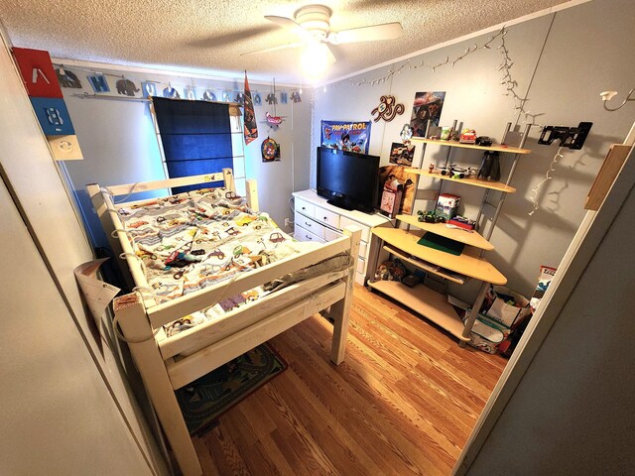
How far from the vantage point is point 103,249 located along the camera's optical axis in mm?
2475

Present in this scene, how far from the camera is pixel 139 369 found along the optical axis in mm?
913

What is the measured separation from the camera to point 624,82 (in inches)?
56.9

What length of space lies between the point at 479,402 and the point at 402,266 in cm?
138

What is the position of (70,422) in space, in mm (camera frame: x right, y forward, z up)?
(-346, 352, -259)

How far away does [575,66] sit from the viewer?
1.57 meters

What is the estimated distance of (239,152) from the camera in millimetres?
3262

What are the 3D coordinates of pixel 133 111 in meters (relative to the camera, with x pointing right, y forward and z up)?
(-1.84, 2.50, 1.26)

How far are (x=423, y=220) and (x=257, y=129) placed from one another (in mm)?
2337

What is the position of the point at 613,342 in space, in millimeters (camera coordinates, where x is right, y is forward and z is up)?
(621, 526, -220)

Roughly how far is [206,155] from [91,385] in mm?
2937

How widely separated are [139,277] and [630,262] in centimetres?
169

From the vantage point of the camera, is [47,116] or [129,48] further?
[129,48]

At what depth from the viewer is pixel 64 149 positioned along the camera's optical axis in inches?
48.3

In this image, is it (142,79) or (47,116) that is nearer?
(47,116)

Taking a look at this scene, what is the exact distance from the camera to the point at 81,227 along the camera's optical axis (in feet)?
4.76

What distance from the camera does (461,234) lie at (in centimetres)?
212

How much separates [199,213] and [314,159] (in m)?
2.04

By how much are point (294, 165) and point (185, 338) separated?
3.14 metres

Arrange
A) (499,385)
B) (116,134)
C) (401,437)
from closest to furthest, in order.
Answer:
1. (499,385)
2. (401,437)
3. (116,134)

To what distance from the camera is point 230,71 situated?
2672mm

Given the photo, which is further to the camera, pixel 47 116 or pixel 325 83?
pixel 325 83

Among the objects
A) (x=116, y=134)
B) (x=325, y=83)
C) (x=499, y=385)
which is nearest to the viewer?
(x=499, y=385)
